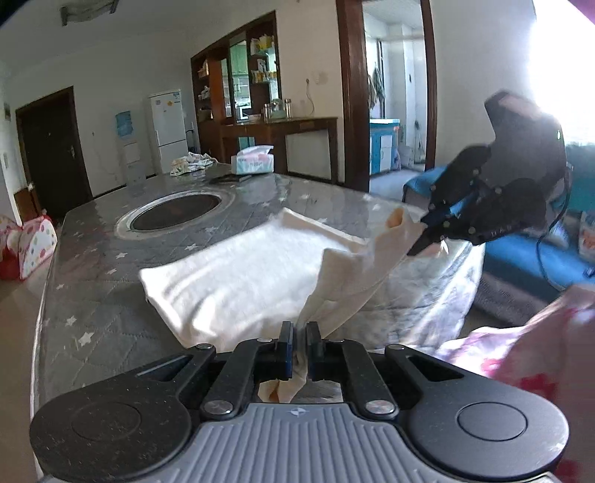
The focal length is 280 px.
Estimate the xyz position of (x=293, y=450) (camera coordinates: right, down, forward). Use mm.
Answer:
(-1, 38, 46)

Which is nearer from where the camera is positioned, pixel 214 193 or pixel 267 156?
pixel 214 193

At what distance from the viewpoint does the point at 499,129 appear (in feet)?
0.651

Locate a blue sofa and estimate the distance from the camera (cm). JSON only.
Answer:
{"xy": [521, 256], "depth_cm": 89.7}

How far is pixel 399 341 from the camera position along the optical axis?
24.1cm

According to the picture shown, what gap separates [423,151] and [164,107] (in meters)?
3.942

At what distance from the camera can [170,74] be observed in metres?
3.355

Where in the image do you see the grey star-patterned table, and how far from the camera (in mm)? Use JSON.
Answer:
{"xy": [97, 282], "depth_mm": 359}

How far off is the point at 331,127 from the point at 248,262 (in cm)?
223.3

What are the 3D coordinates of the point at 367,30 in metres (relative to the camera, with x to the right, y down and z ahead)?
(0.919, -3.139, 2.693)

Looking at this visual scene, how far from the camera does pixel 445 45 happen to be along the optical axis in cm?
123.8

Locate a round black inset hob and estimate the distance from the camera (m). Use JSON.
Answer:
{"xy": [177, 211], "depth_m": 0.615}

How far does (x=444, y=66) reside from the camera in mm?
1335

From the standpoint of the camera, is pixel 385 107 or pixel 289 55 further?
pixel 385 107

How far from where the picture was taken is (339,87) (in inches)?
80.78

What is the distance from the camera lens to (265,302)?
29.8 centimetres

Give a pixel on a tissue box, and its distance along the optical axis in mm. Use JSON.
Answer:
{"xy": [253, 159], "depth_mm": 789}

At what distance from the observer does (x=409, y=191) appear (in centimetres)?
116.0

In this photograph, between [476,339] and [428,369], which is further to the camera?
[476,339]

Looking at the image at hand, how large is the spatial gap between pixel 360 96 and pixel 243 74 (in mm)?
2374

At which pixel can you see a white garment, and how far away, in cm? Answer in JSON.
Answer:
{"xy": [238, 275], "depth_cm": 34.7}

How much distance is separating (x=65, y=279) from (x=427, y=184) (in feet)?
4.314
